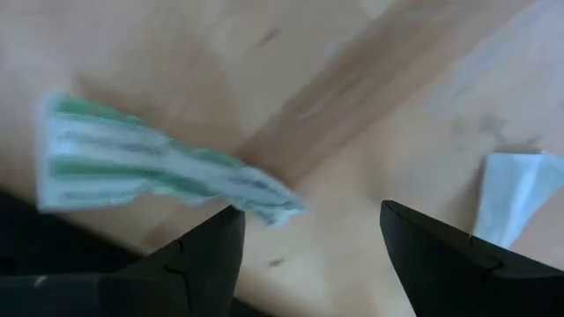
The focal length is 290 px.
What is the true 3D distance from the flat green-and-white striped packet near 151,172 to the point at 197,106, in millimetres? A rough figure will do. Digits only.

28

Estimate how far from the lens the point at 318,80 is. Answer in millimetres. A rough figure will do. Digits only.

83

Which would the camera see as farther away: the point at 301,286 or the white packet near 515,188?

point at 301,286

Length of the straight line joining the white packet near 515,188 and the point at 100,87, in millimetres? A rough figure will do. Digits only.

148

